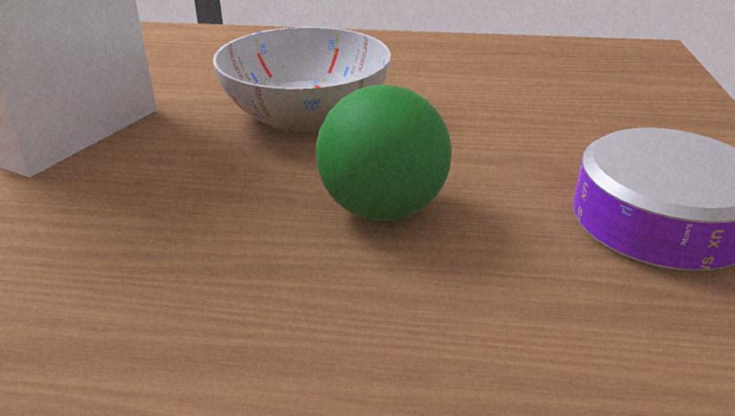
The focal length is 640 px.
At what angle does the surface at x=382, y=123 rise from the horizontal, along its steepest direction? approx. 36°
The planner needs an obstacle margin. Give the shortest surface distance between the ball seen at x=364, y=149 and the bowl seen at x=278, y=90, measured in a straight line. approx. 4.0 centimeters
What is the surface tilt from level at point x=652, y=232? approx. 90°
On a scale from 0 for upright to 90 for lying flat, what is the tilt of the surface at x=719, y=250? approx. 0°
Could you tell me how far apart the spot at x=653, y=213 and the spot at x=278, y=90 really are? approx. 20.8 centimeters
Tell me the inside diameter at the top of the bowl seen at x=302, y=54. approx. 11.0 centimeters
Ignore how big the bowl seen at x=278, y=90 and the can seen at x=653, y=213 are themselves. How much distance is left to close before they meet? approx. 13.2 centimeters
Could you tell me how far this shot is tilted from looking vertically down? approx. 57°
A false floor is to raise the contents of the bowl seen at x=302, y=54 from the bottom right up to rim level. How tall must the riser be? approx. 3.3 centimeters
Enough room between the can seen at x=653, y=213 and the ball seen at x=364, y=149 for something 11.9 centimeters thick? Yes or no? no
